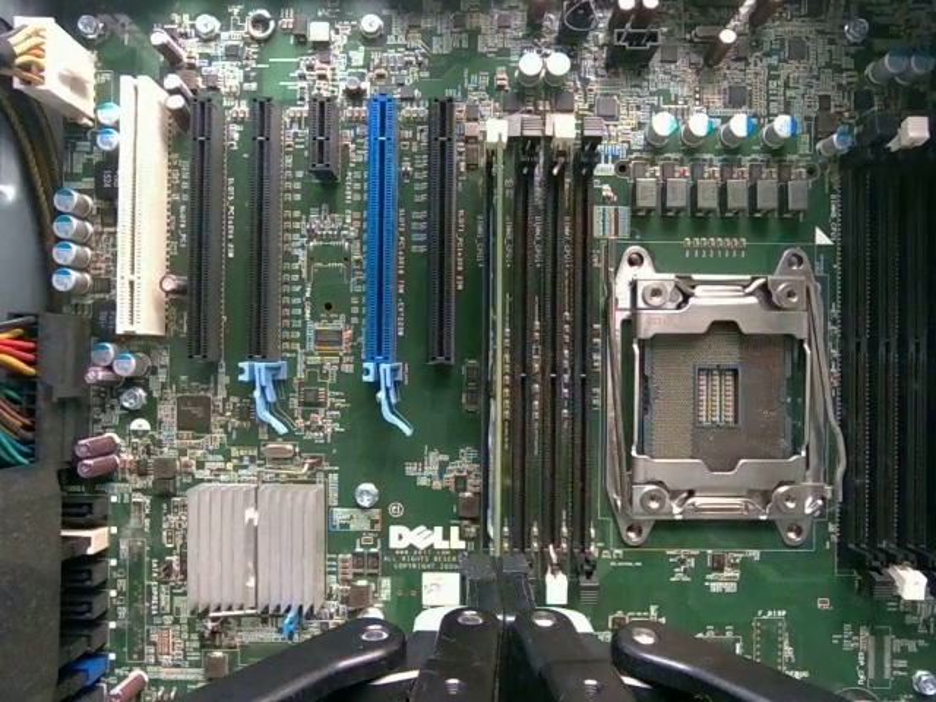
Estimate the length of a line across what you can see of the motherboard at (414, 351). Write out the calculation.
Real span: about 26.2 cm
Opposite edges: (89, 351), (848, 351)
Span in pixels = 848 - 89 = 759 px
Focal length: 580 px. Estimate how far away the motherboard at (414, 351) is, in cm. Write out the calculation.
Distance from the camera = focal length * real span / span in pixels = 580 * 26.2 / 759 = 20.0 cm
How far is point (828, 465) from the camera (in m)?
0.196
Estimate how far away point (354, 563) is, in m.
0.200
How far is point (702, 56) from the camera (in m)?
0.202
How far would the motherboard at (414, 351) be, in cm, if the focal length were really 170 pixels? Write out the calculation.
Distance from the camera = focal length * real span / span in pixels = 170 * 26.2 / 759 = 5.9 cm
